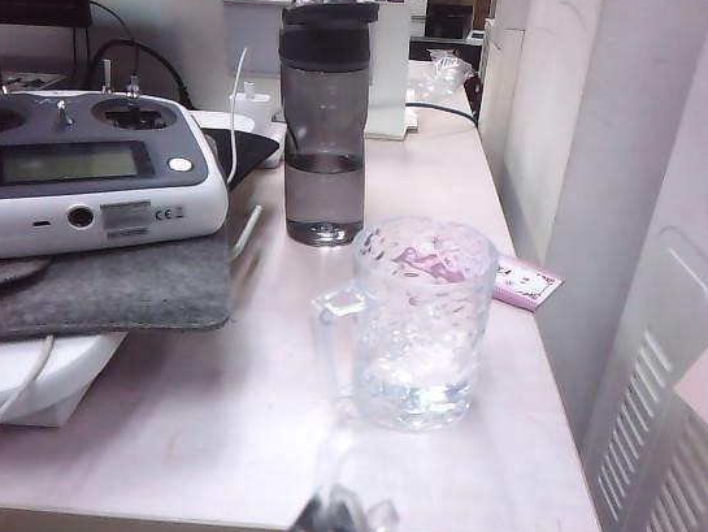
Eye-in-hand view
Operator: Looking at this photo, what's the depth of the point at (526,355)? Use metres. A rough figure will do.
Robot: ~0.39 m.
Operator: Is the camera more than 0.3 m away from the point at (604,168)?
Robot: Yep.
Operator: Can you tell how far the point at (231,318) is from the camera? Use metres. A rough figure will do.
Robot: ~0.42 m.
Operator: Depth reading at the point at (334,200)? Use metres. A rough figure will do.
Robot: ~0.50 m.
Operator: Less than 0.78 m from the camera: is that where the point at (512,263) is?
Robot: Yep.
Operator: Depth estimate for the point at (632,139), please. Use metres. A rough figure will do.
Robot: ~0.47 m.
